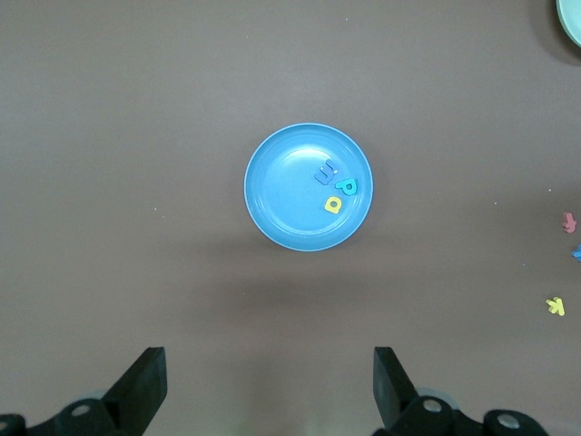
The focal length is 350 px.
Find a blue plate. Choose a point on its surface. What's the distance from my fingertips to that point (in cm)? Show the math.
Where the fingertips would meet: pixel (271, 355), depth ~ 16.4 cm
Blue plate: pixel (281, 190), depth ~ 55.7 cm
Forward = object depth - fingertip depth = 55.7 - 16.4 = 39.3 cm
Right of the fingertips ~ -0.8 cm
Down from the fingertips ~ -11.2 cm
Distance = sqrt(forward**2 + right**2 + down**2) = sqrt(39.3**2 + (-0.8)**2 + (-11.2)**2) = 40.9 cm
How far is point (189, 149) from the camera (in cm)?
55.2
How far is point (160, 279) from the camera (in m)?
0.590
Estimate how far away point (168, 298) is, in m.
0.596
